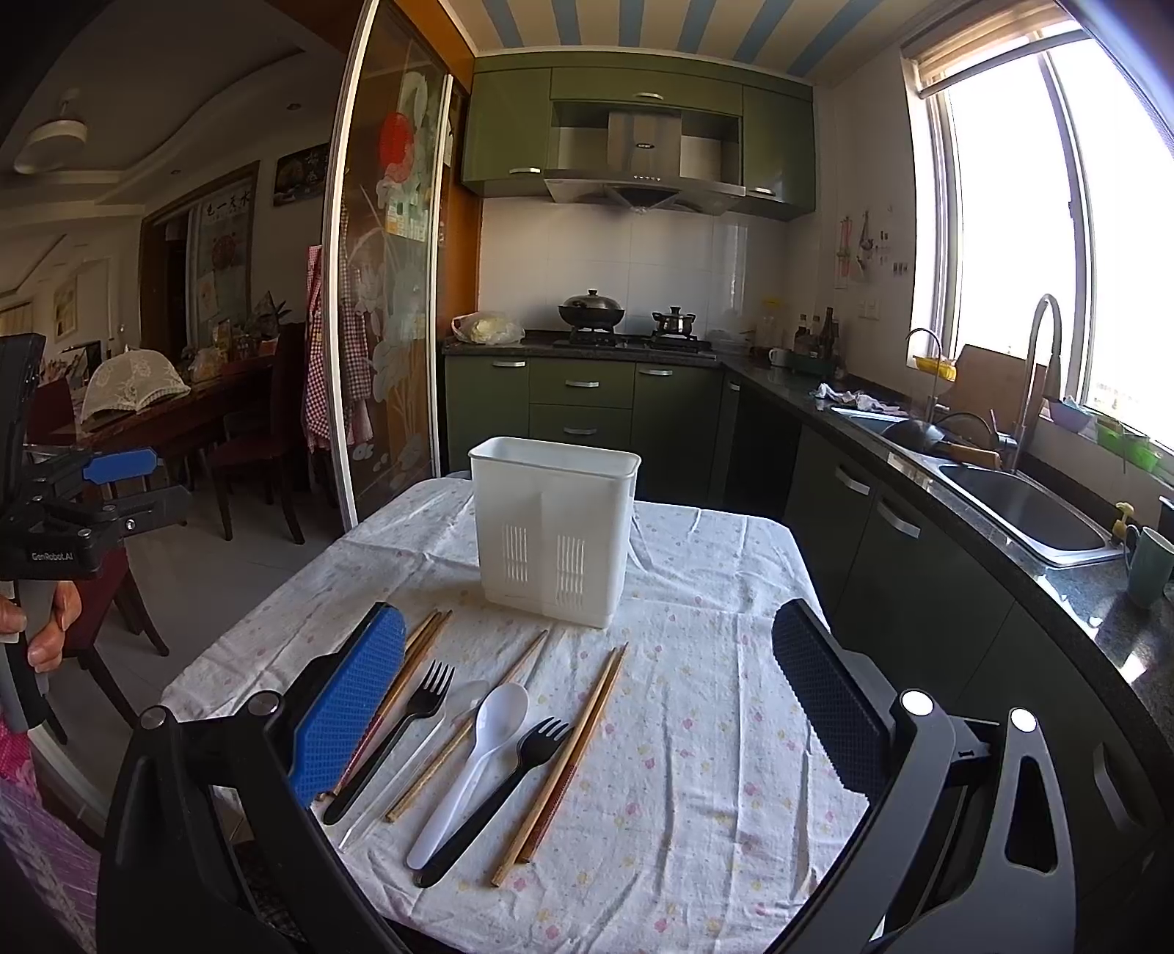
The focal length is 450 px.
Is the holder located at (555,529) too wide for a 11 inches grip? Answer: No
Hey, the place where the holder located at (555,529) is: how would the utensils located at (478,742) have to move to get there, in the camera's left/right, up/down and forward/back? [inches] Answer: 2.1 inches right, then 5.9 inches up, then 4.0 inches forward
